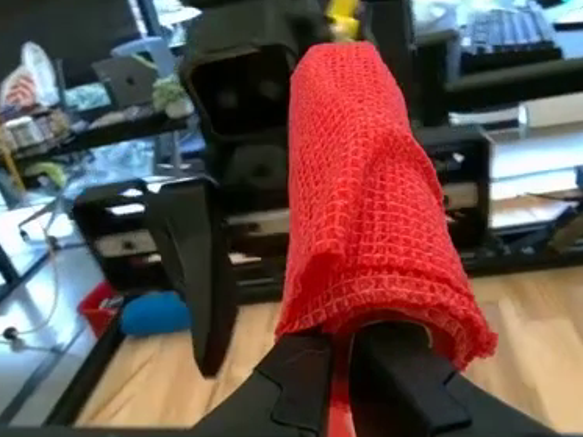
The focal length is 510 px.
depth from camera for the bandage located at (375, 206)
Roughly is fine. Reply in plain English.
From the lens, the bandage located at (375, 206) is about 0.11m away.
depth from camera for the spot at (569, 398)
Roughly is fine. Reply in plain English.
The estimated depth of the spot at (569, 398) from the camera is 0.41m.
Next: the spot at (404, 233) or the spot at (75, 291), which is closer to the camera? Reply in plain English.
Of the spot at (404, 233) and the spot at (75, 291), the one in front from the camera's view is the spot at (404, 233).
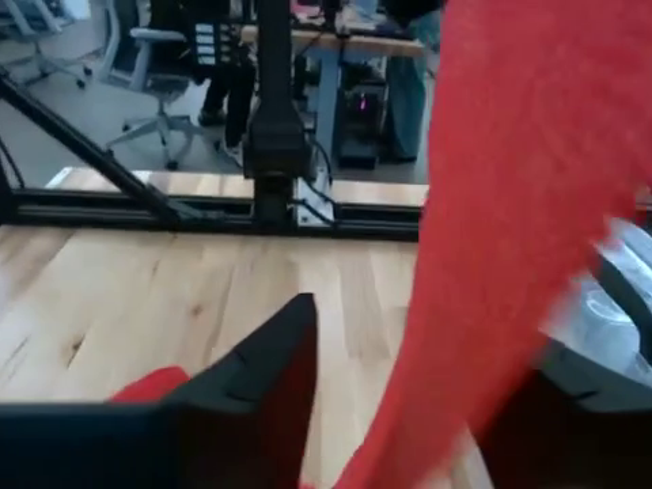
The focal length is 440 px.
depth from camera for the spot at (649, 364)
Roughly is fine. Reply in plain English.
From the lens, the spot at (649, 364) is about 0.26m away.
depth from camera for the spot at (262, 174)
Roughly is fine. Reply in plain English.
The estimated depth of the spot at (262, 174) from the camera is 0.58m.
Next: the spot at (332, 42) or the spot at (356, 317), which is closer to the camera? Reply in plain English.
Of the spot at (332, 42) and the spot at (356, 317), the one in front from the camera's view is the spot at (356, 317).
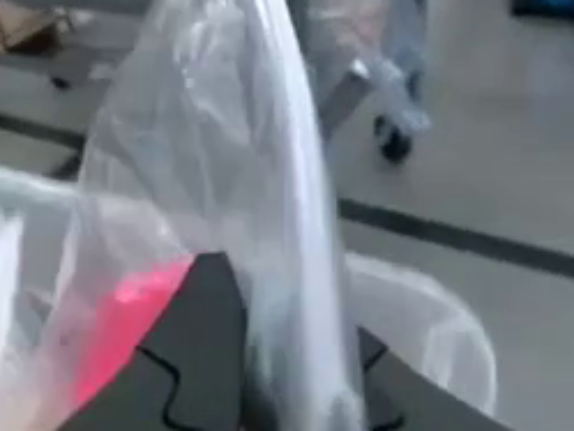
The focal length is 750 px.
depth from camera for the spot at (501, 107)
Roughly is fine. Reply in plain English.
From the lens, the spot at (501, 107) is about 1.94m away.
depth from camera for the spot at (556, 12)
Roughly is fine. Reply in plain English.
The estimated depth of the spot at (556, 12) from the camera is 2.35m.
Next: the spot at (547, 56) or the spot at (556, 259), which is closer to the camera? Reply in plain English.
Of the spot at (547, 56) and the spot at (556, 259), the one in front from the camera's view is the spot at (556, 259).
